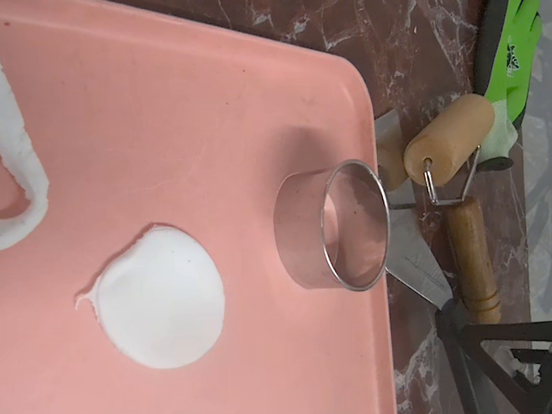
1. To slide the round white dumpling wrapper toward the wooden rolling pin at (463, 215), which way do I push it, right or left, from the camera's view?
right
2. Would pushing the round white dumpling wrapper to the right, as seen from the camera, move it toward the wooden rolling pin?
yes
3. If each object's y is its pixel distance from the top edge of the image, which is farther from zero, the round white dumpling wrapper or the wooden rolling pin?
the round white dumpling wrapper
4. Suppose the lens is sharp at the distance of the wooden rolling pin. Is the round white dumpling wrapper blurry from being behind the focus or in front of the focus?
in front of the focus
